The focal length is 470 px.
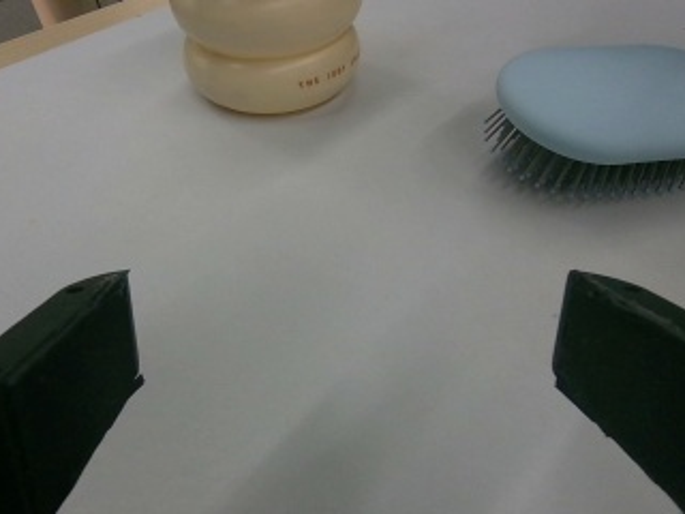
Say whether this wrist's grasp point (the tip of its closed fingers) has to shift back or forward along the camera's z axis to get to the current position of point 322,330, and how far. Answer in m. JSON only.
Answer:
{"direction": "forward", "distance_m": 0.060}

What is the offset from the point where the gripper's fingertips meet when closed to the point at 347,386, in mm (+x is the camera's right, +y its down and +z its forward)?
(1, 37, 46)

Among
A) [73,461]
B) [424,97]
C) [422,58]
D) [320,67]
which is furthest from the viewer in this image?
[422,58]

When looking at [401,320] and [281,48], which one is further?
[281,48]

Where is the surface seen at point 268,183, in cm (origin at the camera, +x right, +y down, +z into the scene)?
(-3.7, -3.7, 22.8)

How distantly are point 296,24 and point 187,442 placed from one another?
0.637 ft

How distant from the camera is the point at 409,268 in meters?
0.195

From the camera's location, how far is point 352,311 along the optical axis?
0.590ft

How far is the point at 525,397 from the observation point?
15.9 cm

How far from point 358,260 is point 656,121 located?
141mm

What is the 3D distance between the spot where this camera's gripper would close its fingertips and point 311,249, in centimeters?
8.8

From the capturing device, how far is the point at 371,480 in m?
0.140

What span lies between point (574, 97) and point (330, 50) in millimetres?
122

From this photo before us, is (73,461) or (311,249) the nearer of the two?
(73,461)

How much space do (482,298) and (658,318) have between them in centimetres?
11.0

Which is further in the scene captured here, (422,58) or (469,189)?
(422,58)

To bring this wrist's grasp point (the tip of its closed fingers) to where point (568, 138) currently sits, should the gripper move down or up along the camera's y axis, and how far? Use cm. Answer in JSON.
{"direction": "up", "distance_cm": 5.8}

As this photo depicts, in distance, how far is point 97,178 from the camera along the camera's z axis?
0.229 metres

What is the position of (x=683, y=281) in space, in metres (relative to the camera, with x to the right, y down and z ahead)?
(0.135, 0.010, 0.193)

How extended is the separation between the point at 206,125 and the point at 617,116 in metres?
0.204

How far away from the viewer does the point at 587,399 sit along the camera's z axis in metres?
0.089

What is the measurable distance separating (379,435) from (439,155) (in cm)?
15.0

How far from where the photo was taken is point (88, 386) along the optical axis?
0.073m

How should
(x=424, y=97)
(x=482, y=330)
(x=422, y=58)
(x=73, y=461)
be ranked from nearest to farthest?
(x=73, y=461) → (x=482, y=330) → (x=424, y=97) → (x=422, y=58)

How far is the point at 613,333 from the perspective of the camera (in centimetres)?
8.3

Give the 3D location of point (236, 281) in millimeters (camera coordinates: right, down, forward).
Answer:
(-44, 10, 188)

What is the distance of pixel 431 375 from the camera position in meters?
0.163
